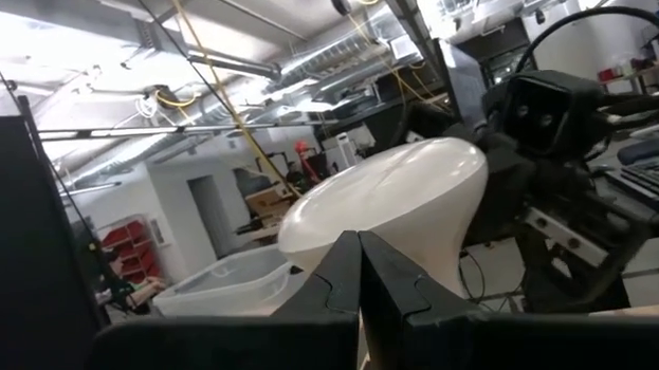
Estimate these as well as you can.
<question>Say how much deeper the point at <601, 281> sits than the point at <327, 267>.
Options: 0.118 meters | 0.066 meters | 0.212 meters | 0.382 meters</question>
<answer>0.118 meters</answer>
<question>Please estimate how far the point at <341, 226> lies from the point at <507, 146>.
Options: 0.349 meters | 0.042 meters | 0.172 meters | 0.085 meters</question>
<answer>0.172 meters</answer>
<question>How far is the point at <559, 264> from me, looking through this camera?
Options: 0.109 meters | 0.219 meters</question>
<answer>0.219 meters</answer>
